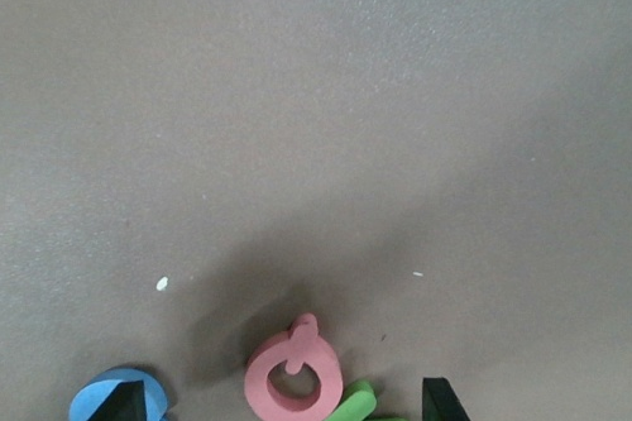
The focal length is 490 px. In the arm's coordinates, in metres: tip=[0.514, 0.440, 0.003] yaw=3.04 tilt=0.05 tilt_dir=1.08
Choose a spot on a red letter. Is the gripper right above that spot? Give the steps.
Red letter: pixel (291, 378)
Going straight down, the gripper lands at: (285, 379)
Offset right in the image ≈ 0.002 m
Offset up in the image ≈ 0.000 m
Image right, in the arm's axes = (cos(yaw), sin(yaw)) = (cos(3.04), sin(3.04)) = (-0.995, 0.101)
Image up, in the arm's axes = (-sin(yaw), cos(yaw)) = (-0.101, -0.995)
Move = offset right × image right + offset up × image up = 0.002 × (-0.995, 0.101) + 0.000 × (-0.101, -0.995) = (-0.002, 0.000) m
Goal = tip + move = (0.514, 0.440) + (-0.002, 0.000) = (0.512, 0.440) m
Length of the move = √((-0.002)² + 0.000²) = 0.002 m
Lined up (within 0.02 m)? 0.002 < 0.02, so yes
